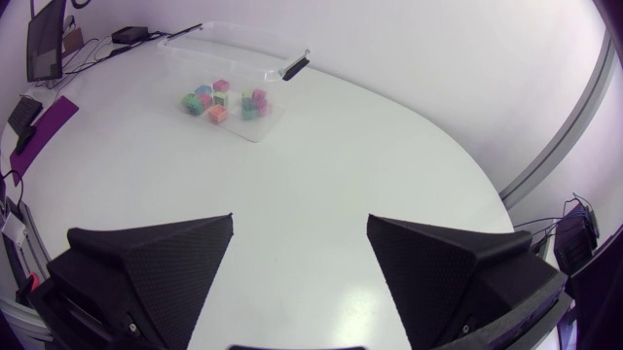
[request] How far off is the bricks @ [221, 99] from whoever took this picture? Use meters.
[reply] 0.381 meters
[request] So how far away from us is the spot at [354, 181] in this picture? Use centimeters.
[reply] 42.7 centimeters
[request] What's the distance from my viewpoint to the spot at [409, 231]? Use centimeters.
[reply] 6.9 centimeters
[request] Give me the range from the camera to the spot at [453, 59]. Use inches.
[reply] 20.1 inches
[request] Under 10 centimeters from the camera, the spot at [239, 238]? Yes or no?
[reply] No
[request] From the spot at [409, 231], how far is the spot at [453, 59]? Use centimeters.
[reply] 70.2 centimeters
